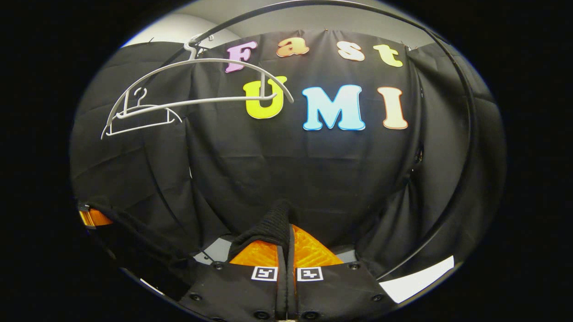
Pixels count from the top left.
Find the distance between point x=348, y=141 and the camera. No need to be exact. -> Close to 76 cm.
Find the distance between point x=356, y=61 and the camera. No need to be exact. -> Close to 65 cm.
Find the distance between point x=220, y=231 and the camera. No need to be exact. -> Close to 112 cm.
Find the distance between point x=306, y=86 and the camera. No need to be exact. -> Close to 77 cm.
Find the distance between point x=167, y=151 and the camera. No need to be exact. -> Close to 87 cm.
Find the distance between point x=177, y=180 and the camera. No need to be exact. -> Close to 92 cm.
